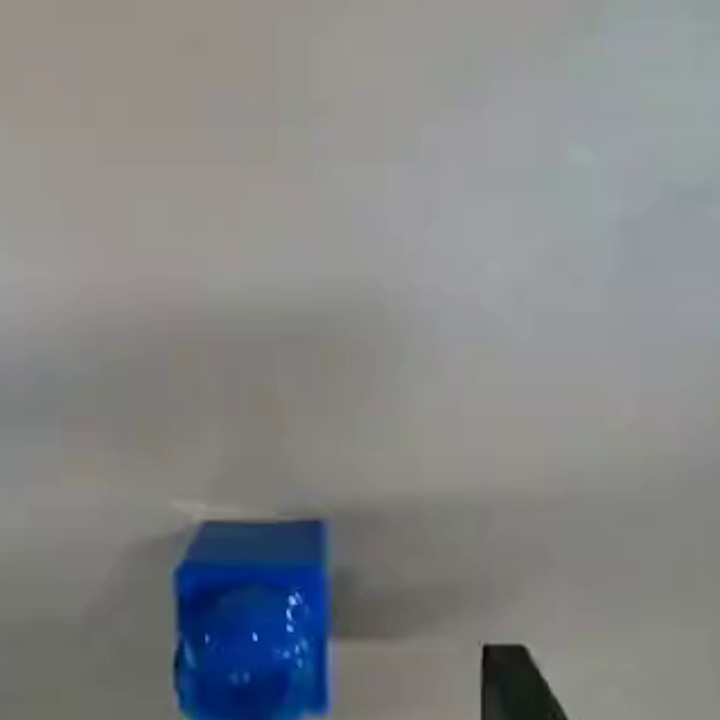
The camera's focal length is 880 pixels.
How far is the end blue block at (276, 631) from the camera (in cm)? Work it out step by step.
Physical size: about 3.2 cm
Opposite edges: (178, 634), (331, 630)
Size in pixels = sqrt((331 - 178)^2 + (634 - 630)^2) = 153 px
Distance from the camera = focal length * physical size / size in pixels = 880 * 3.2 / 153 = 18.4 cm
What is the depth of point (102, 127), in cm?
21.7
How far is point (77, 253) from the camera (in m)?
0.219
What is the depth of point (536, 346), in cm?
21.4
